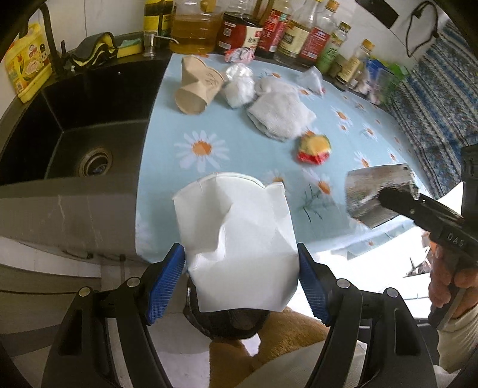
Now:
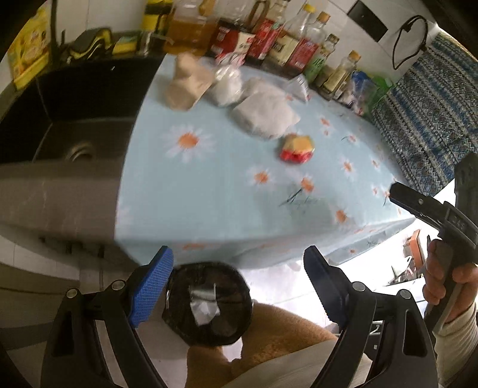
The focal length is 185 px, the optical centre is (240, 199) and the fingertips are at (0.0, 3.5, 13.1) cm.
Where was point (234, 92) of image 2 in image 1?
[246, 92]
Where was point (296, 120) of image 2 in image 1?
[312, 118]
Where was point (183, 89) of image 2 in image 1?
[192, 93]
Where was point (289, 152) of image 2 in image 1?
[306, 153]
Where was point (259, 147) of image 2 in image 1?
[275, 149]
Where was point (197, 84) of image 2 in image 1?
[207, 88]
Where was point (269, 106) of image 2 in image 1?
[283, 107]
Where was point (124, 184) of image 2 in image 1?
[140, 198]
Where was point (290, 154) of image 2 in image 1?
[307, 155]
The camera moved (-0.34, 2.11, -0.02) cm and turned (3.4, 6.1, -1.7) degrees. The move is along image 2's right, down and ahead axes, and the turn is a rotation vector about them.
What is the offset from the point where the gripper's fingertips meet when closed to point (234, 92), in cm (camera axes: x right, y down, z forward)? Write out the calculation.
Same point in image 1: (246, 92)
Lens distortion: too large to triangulate
Depth ≈ 24.6 cm
Right of the camera ≈ -0.8 cm
Down from the camera ≈ -16.3 cm
From the fingertips = (right, down, depth) - fingertips = (-0.8, -16.3, 24.6) - (0.0, 3.5, 13.1) = (-0.8, -19.8, 11.5) cm
Is that point where the fingertips would close? no
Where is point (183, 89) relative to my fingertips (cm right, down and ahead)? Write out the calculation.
Same point in image 1: (192, 93)
Lens distortion: too large to triangulate
Depth ≈ 19.9 cm
Right of the camera ≈ -7.3 cm
Down from the camera ≈ -14.2 cm
From the fingertips = (right, down, depth) - fingertips = (-7.3, -14.2, 19.9) - (0.0, 3.5, 13.1) = (-7.3, -17.7, 6.8) cm
Is that point where the fingertips would close? no
